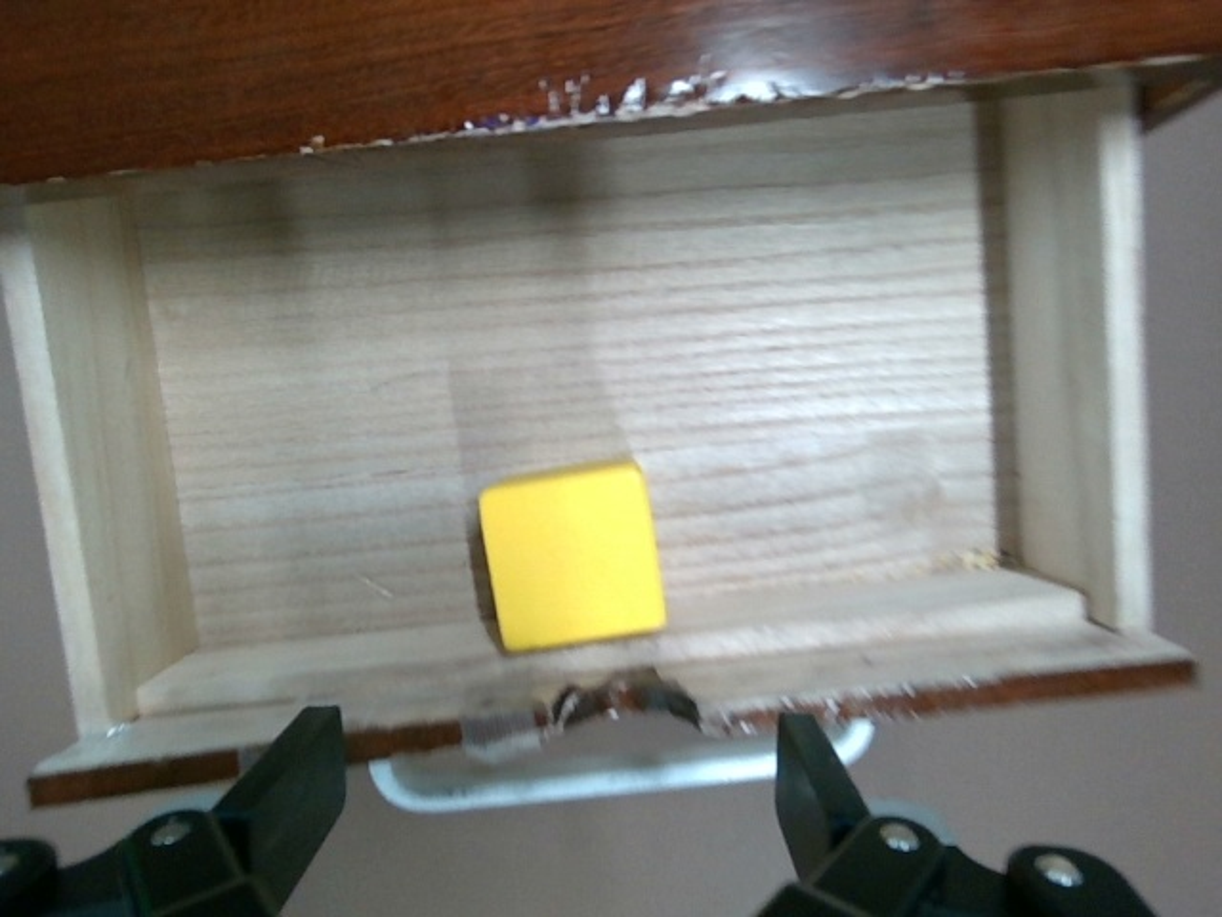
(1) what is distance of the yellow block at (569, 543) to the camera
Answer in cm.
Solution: The camera is 21.7 cm from the yellow block at (569, 543).
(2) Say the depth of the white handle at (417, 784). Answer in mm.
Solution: 234 mm from the camera.
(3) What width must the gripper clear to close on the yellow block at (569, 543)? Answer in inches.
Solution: Approximately 2.0 in.
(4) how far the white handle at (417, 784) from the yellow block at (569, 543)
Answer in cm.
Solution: Estimated: 9.5 cm.
